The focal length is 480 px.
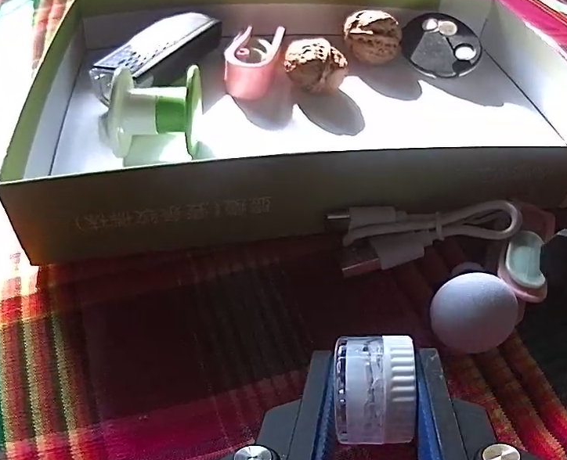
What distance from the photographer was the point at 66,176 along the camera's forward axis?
119 millimetres

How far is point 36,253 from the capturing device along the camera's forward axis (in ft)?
0.45

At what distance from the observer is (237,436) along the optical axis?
0.12 m

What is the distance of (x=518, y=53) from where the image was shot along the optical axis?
236mm

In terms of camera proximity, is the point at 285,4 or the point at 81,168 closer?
the point at 81,168

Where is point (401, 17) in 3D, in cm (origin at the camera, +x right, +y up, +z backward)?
(6.3, 12.3, -25.1)

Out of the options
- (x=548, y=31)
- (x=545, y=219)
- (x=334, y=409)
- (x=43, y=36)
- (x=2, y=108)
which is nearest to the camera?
(x=334, y=409)

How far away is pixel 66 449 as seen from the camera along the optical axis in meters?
0.11

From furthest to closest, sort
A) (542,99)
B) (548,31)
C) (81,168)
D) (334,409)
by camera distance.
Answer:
(548,31) → (542,99) → (81,168) → (334,409)

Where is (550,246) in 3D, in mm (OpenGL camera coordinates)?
(76, -4, -124)

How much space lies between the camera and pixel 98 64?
18.3 cm

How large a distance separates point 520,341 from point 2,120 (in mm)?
231

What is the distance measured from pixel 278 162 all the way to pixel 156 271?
0.05 m

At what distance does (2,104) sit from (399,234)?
19.3 centimetres

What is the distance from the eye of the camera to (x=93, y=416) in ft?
0.38

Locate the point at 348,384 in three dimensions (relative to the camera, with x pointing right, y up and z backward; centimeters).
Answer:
(1.3, -3.3, -10.0)

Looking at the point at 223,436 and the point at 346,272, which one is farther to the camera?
the point at 346,272

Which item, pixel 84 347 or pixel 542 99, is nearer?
pixel 84 347

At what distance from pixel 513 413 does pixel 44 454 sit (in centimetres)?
13.3

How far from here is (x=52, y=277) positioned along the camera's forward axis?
14.3 cm

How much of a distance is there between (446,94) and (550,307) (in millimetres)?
124

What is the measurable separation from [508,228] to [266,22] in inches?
6.75

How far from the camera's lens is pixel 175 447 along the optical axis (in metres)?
0.11
